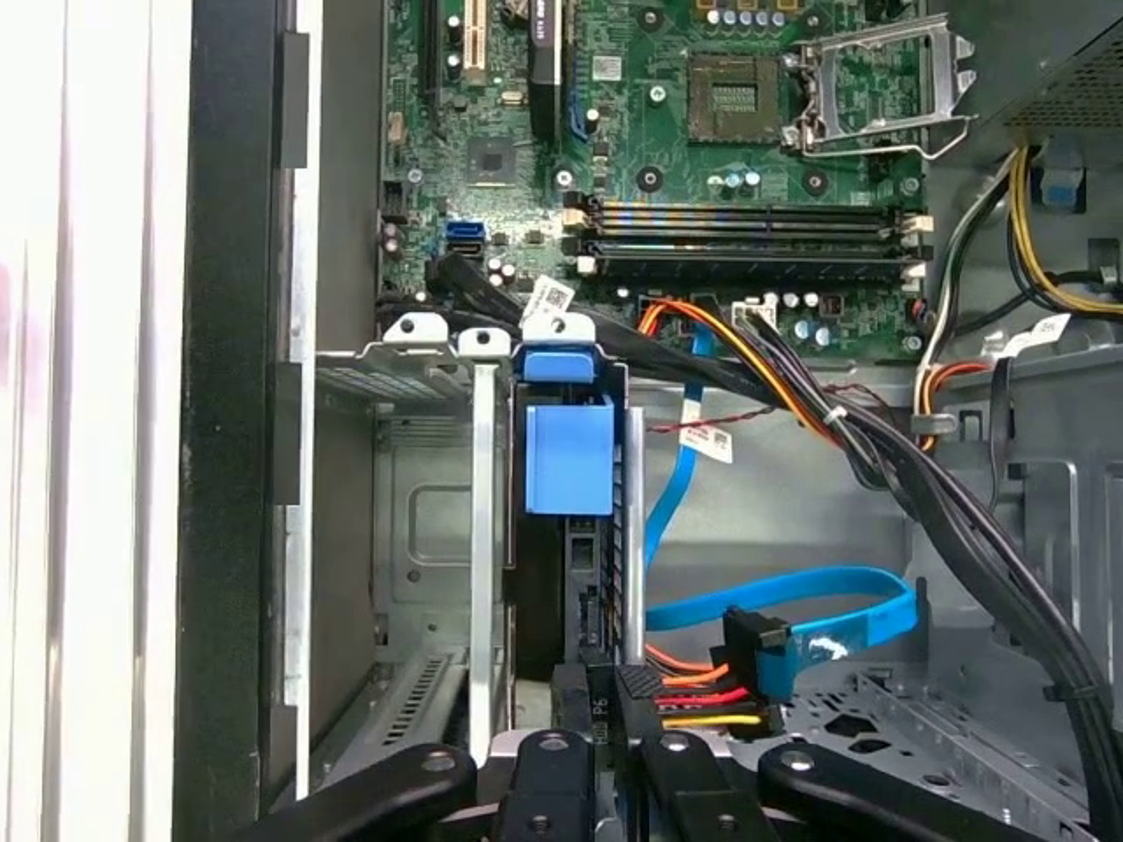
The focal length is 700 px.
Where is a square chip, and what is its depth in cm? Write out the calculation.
Pixel: (734, 88)
Opposite edges: (690, 99), (779, 99)
Span in pixels = 779 - 690 = 89 px
Real span ≈ 4.1 cm
Distance from the camera = focal length * real span / span in pixels = 700 * 4.1 / 89 = 32.2 cm
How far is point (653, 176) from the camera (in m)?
0.31
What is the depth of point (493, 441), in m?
0.17
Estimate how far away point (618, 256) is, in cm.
28.1
